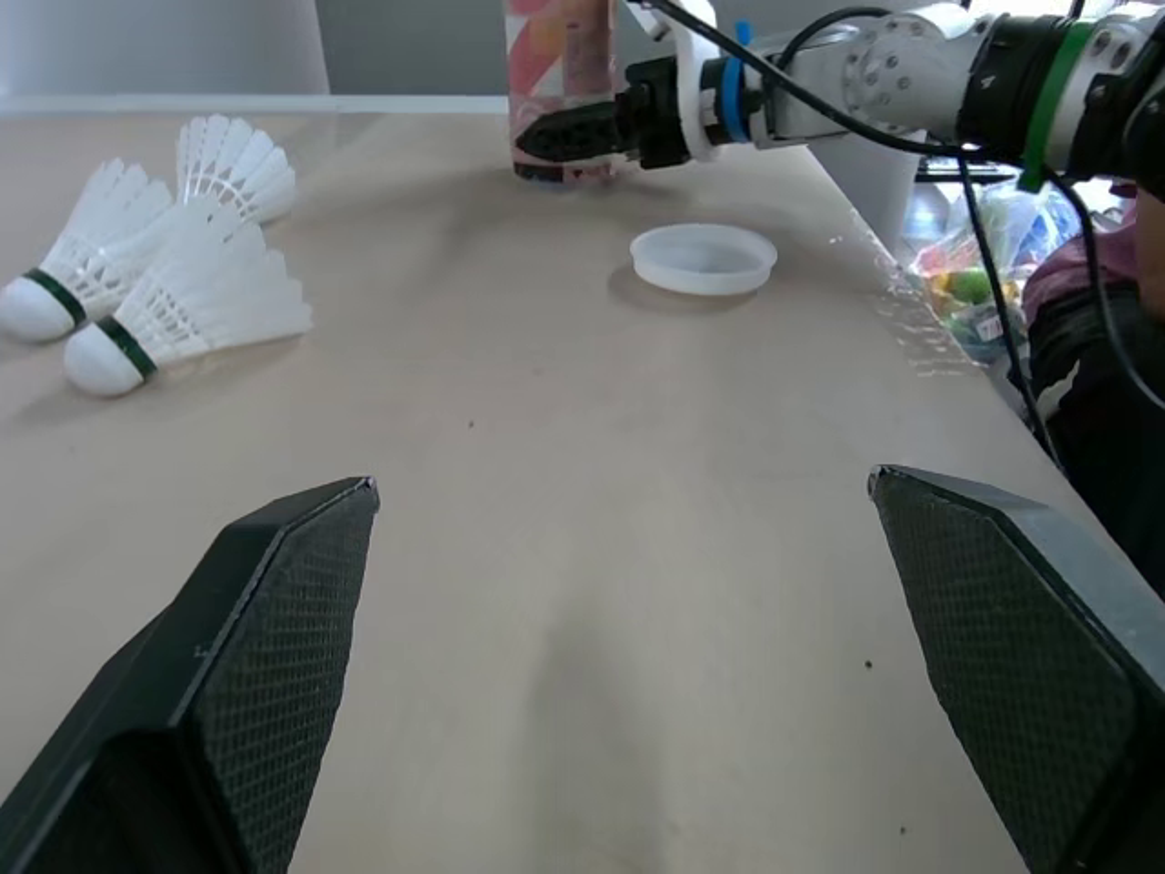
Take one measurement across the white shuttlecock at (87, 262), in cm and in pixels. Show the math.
Physical span ≈ 8.8 cm
Opposite edges: (26, 340), (153, 180)
Span in pixels = √((153 - 26)² + (340 - 180)²) = 204 px
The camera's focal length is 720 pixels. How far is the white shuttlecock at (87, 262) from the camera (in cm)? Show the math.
Distance from the camera = focal length · physical span / span in pixels = 720 · 8.8 / 204 = 31.1 cm
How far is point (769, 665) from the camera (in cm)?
16.9
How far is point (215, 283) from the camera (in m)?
0.286
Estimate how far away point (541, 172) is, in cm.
47.8
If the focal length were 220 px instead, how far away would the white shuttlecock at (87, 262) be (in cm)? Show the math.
Distance from the camera = focal length · physical span / span in pixels = 220 · 8.8 / 204 = 9.5 cm
